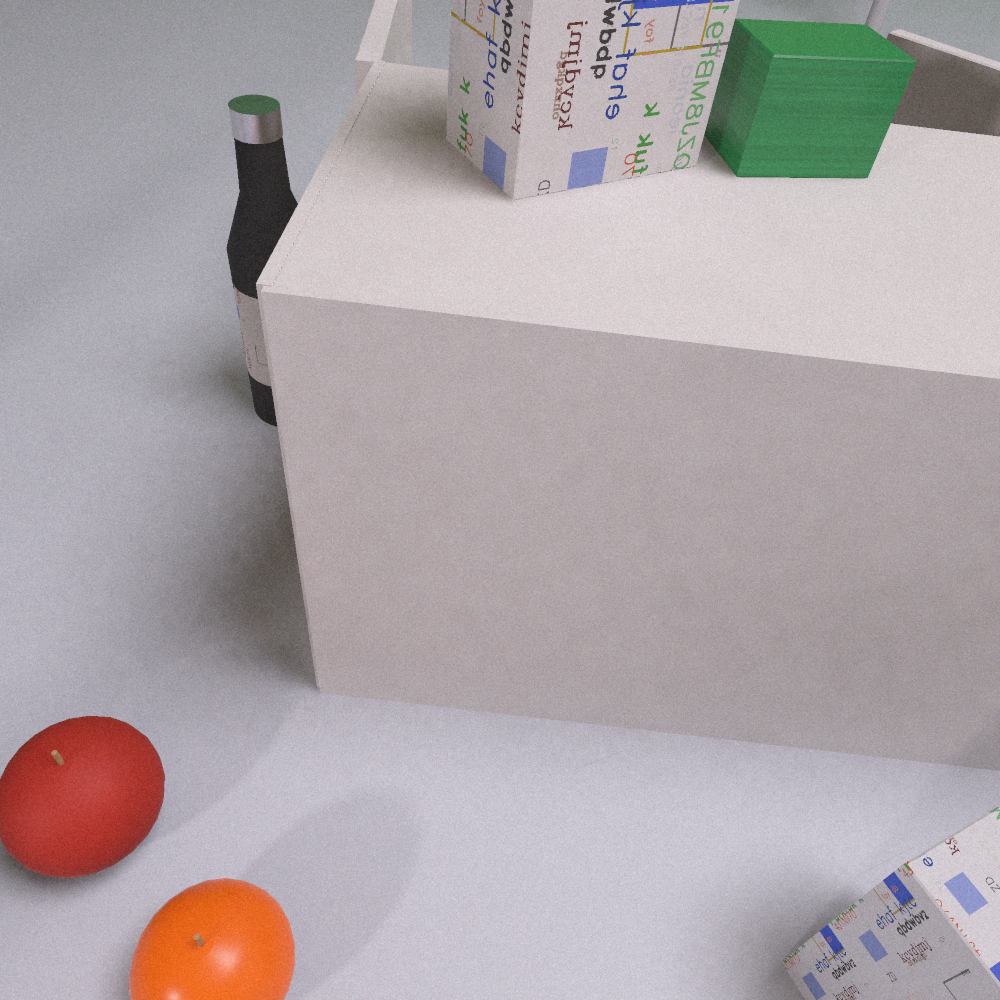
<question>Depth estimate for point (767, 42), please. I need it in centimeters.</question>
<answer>Approximately 34.8 cm.</answer>
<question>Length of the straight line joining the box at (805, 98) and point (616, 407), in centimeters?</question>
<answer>Approximately 17.3 cm.</answer>
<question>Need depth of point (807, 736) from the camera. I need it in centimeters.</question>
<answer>Approximately 46.9 cm.</answer>
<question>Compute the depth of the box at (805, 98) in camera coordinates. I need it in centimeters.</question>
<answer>Approximately 35.3 cm.</answer>
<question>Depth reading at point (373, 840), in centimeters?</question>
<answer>Approximately 42.2 cm.</answer>
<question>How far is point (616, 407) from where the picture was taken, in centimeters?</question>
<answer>Approximately 30.5 cm.</answer>
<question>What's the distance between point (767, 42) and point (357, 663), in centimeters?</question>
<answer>Approximately 36.1 cm.</answer>
